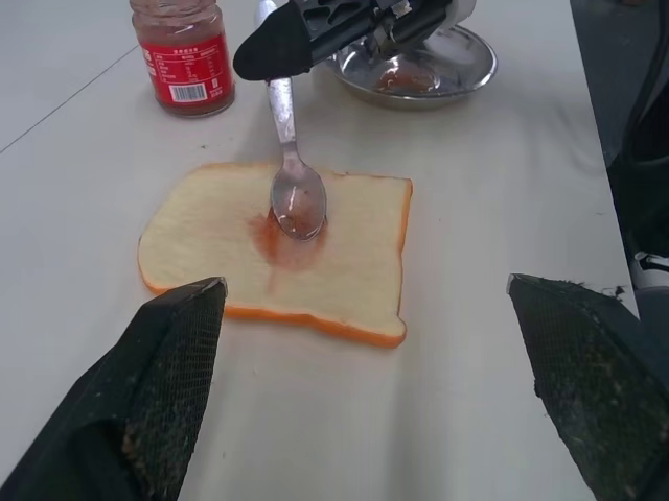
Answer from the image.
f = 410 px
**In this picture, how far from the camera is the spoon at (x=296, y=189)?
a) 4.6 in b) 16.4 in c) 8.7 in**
c)

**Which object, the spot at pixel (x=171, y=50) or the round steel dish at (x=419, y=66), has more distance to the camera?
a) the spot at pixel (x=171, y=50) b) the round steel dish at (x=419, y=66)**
b)

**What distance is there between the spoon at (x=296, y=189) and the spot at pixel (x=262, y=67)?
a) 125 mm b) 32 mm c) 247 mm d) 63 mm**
d)

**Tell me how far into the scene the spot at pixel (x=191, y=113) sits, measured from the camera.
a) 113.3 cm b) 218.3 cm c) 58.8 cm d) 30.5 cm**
d)

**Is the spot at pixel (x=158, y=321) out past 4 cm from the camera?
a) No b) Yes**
b)

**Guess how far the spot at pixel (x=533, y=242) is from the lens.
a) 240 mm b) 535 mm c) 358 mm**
a)

